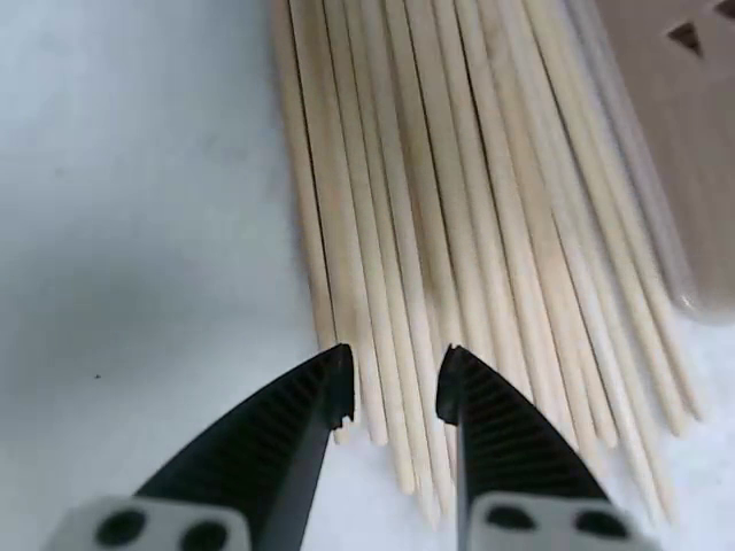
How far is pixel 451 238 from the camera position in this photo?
156 millimetres

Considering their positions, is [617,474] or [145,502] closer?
[145,502]

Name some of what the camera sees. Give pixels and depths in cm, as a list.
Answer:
- chopsticks (461,171): 15.4 cm

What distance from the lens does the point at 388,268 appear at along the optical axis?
0.15 metres

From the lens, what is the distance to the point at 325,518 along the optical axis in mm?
159

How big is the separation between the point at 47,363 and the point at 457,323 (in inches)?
4.65

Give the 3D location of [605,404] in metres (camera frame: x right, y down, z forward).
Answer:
(0.071, 0.040, 0.163)

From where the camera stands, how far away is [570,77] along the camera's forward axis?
153 millimetres

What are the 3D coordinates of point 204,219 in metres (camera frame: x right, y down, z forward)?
(-0.050, -0.016, 0.148)

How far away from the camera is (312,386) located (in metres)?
0.11

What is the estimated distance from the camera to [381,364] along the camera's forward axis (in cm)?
15.5

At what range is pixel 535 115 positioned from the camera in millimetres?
154

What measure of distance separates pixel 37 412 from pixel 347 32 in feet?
0.46

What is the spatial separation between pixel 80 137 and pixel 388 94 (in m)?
0.09

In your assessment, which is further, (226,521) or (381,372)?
(381,372)

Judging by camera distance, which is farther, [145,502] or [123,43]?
[123,43]

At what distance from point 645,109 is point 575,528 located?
129 millimetres

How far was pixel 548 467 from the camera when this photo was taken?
0.288 feet
